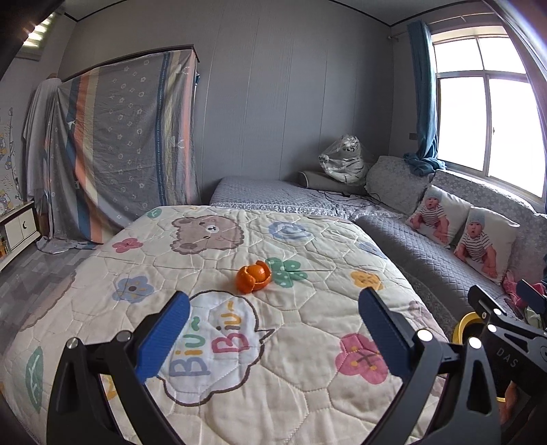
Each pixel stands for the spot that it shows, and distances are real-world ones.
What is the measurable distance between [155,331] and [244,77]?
2.255 m

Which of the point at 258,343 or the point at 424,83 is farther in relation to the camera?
the point at 424,83

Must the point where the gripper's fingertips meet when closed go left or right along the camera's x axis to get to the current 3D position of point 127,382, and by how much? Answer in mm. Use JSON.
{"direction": "left", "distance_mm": 45}

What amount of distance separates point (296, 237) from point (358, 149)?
5.936 ft

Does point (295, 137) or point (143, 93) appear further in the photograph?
point (295, 137)

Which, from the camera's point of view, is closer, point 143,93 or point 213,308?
point 213,308

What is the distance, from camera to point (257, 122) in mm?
1885

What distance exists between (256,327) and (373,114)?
8.652 feet

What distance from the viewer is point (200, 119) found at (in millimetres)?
1756

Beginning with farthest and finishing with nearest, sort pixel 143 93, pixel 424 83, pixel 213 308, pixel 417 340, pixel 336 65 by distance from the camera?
pixel 336 65 > pixel 424 83 > pixel 143 93 > pixel 213 308 > pixel 417 340

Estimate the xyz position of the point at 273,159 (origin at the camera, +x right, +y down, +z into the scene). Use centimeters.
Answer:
(-0.5, -75.5, 207.3)

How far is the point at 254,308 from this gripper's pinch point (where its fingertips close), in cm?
19.4

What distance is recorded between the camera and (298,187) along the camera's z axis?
1.905 m

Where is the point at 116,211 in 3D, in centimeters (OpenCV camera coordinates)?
(-134.7, -18.6, 141.4)

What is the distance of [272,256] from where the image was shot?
0.446m

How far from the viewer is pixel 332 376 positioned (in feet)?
0.630

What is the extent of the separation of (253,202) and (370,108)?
196.2 cm

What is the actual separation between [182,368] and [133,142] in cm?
169.4

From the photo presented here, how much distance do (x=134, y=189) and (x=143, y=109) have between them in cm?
64.6

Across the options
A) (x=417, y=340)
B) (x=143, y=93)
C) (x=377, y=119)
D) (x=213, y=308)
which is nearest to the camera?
(x=417, y=340)

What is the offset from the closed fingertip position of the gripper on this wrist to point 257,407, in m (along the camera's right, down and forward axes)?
(-0.016, 0.136, 0.023)

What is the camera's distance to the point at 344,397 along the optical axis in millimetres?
164

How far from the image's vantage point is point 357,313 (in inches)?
11.57

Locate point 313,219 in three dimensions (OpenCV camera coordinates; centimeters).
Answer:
(12.7, -4.3, 66.6)

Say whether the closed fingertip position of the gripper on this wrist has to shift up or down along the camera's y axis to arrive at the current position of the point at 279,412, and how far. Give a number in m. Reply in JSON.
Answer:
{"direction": "down", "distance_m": 0.140}

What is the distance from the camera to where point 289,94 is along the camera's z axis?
181.0 centimetres

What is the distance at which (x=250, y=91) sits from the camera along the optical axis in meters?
1.731
